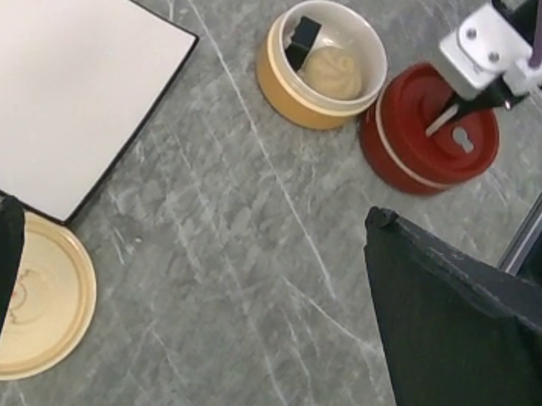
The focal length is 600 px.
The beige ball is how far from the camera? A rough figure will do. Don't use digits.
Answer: fifty-four centimetres
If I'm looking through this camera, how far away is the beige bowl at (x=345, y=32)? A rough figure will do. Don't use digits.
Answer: fifty-eight centimetres
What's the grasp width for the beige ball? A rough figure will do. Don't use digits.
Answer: five centimetres
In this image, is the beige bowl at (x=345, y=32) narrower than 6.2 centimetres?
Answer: no
